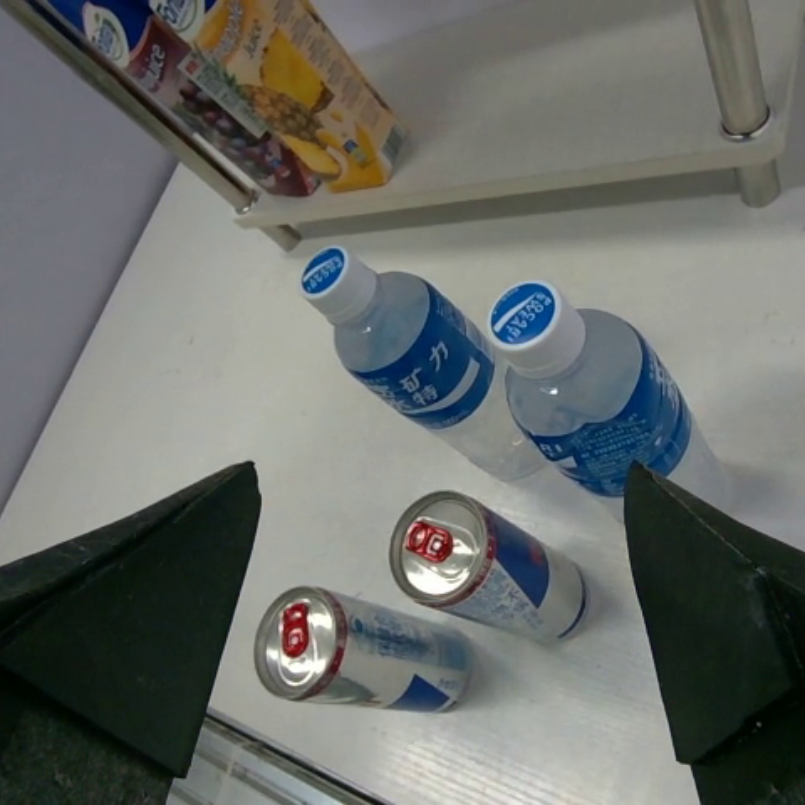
(1) Camera distance of the bottle seen at x=408, y=344? [cm]
Solution: 31.7 cm or so.
(2) Please report the left/right offset of the bottle seen at x=408, y=344 from the gripper. [cm]
Solution: Approximately 2.1 cm to the left.
